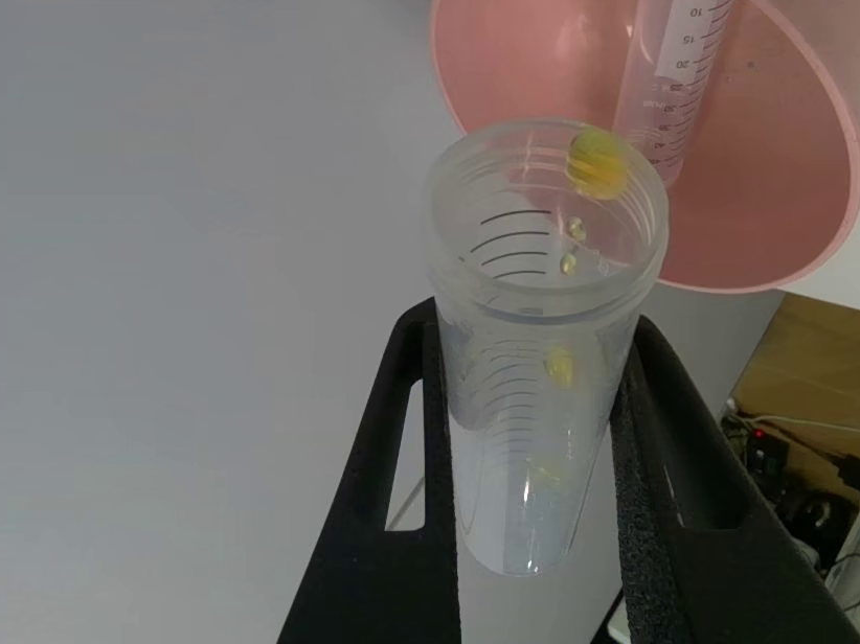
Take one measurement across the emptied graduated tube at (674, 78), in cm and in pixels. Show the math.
Real size ~ 2.8 cm
Edge pixels: (627, 63), (705, 88)
Apparent size = sqrt((705 - 627)**2 + (88 - 63)**2) = 82 px
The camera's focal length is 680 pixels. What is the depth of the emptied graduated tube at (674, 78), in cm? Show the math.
Distance from the camera = focal length * real size / apparent size = 680 * 2.8 / 82 = 23.2 cm
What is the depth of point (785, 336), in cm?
189.2
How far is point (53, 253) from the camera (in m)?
0.236
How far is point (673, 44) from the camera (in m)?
0.217
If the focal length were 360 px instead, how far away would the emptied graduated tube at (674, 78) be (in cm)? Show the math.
Distance from the camera = focal length * real size / apparent size = 360 * 2.8 / 82 = 12.3 cm
